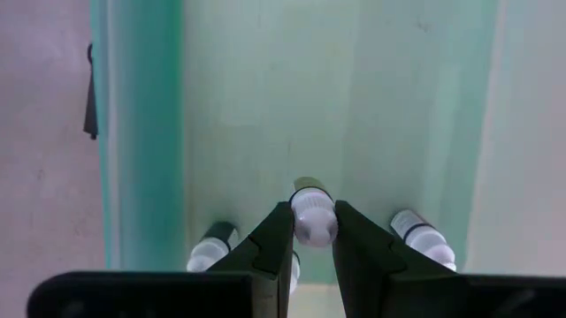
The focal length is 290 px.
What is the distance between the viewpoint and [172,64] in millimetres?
150

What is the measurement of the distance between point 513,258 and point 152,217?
0.696 feet

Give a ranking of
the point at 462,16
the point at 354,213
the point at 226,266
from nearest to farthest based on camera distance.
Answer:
the point at 226,266, the point at 354,213, the point at 462,16

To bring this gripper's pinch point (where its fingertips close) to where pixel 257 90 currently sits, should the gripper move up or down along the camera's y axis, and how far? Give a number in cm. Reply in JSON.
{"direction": "up", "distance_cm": 5.8}

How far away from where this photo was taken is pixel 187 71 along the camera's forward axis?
15.4 cm

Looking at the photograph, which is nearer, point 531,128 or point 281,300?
point 281,300

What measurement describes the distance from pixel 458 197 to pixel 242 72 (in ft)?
0.464

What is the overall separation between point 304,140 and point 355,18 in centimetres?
7.0

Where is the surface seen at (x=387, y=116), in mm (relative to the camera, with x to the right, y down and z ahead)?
(57, -25, 158)

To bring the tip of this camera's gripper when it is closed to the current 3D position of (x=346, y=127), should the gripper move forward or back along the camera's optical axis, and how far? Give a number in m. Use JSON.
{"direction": "forward", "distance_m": 0.049}

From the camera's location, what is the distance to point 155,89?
0.147 m

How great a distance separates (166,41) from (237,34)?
1.43 inches

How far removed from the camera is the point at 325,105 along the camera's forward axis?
6.19 inches

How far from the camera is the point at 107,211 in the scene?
157 mm

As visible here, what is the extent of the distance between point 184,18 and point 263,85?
0.176ft

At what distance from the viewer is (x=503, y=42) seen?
0.500ft

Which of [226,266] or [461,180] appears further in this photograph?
[461,180]

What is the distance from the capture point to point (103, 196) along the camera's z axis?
160 millimetres

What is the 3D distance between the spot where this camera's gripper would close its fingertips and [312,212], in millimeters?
17

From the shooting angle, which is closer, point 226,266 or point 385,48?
point 226,266

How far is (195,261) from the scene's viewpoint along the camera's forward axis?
12.9cm

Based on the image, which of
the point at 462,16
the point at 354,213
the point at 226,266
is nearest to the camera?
the point at 226,266

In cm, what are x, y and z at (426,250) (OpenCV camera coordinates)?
(6.4, 4.0, 12.8)

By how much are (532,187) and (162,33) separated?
0.221 metres

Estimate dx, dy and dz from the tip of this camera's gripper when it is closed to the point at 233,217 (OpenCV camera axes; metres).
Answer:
(-0.041, 0.013, 0.056)

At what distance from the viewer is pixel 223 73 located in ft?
0.508

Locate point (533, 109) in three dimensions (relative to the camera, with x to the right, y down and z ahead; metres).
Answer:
(0.138, -0.029, 0.157)
